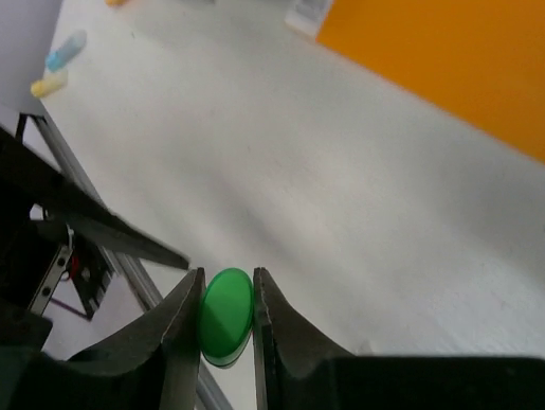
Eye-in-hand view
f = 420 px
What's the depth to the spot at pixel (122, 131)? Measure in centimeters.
The depth of the spot at pixel (122, 131) is 53.5 cm.
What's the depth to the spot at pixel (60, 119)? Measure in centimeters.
Measured from the camera, the spot at pixel (60, 119) is 66.5 cm away.
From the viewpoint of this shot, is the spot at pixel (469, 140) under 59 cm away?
yes
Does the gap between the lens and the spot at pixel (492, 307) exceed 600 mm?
no
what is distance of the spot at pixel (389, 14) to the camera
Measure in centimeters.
In this image, the depth of the spot at pixel (389, 14) is roughly 29.2 cm.
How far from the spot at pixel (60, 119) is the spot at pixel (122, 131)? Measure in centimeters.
The segment joining the spot at pixel (122, 131) and the spot at pixel (60, 119) has a length of 20.5 cm.
